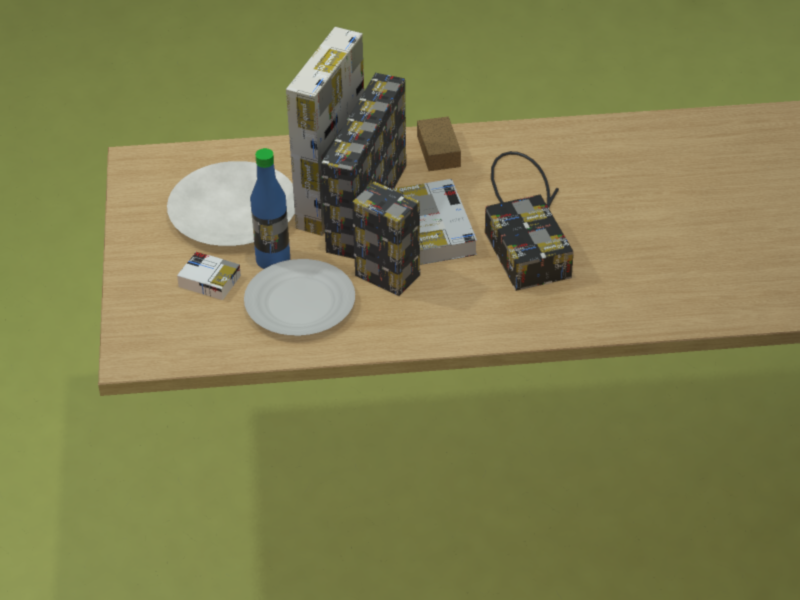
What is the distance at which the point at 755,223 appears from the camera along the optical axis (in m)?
3.128

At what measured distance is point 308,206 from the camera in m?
3.083

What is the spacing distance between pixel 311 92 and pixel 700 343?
757mm

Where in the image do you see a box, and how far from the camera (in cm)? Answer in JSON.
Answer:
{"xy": [528, 242], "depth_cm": 300.5}

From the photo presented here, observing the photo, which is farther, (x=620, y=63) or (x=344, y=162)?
(x=620, y=63)

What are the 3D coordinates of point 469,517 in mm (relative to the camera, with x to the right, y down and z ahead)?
(141, 442, 3638)

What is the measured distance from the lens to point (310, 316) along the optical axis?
116.81 inches

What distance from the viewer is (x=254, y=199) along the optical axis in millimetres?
2964

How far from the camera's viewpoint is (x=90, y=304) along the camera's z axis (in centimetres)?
411.0

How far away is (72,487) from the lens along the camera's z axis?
371.0 centimetres

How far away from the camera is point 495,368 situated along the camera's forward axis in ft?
12.940

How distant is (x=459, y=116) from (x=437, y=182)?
4.793 ft

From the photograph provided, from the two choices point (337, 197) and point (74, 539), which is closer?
point (337, 197)

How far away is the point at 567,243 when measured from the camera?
300.2 centimetres

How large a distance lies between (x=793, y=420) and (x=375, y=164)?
4.144ft

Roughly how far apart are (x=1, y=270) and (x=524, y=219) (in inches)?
63.98

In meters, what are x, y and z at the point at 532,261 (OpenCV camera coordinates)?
(0.220, -0.064, 2.975)

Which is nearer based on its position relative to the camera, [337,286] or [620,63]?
[337,286]
